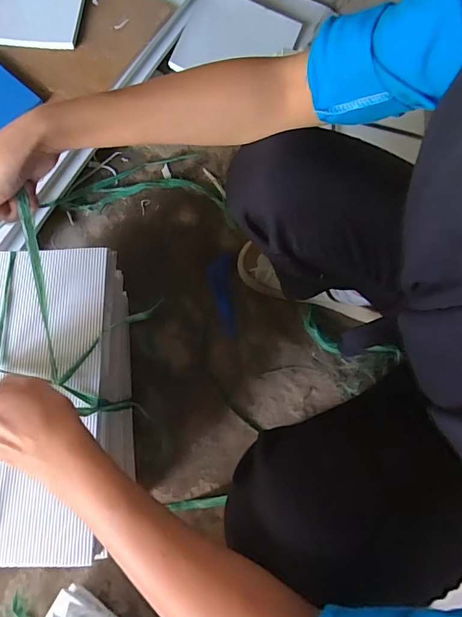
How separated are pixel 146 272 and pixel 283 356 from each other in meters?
0.25

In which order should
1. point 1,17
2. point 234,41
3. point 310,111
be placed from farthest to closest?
point 234,41 > point 1,17 > point 310,111

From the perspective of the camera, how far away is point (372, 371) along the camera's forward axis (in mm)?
691

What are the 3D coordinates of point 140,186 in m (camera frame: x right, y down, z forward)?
(-0.156, -0.210, 0.707)

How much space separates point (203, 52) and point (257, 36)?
0.383 feet

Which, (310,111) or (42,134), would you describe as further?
(310,111)

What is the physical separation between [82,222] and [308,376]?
43.8cm

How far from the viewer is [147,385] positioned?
653mm

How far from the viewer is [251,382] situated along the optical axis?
679mm

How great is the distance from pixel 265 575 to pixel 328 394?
1.327ft

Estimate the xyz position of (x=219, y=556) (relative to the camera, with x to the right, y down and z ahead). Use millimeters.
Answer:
(-10, 148, 296)

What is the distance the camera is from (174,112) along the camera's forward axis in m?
0.32

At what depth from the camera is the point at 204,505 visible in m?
0.64

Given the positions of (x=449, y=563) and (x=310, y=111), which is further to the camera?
(x=449, y=563)

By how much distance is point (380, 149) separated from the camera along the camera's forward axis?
1.387ft

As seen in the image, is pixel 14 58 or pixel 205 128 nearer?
pixel 205 128

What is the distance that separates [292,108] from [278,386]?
44.3 centimetres

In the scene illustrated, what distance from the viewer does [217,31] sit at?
0.74 meters

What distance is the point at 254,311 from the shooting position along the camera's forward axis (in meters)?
0.70

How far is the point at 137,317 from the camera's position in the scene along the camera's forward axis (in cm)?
44.0

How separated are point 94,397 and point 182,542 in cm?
18.2

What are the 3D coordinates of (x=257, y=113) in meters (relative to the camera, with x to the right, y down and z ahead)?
(0.021, -0.157, 0.330)

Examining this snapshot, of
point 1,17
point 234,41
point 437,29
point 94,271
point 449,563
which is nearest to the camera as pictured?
point 437,29
